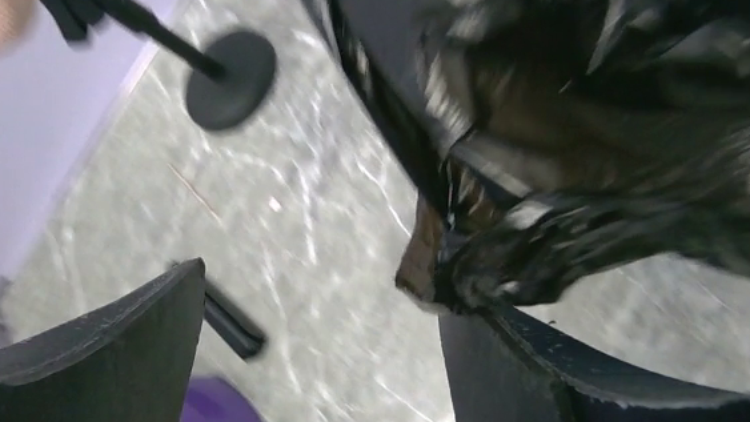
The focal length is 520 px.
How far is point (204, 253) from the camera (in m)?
0.490
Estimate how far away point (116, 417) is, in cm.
9.3
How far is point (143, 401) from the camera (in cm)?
10.5
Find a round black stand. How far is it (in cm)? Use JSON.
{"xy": [220, 101], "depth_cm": 50.8}
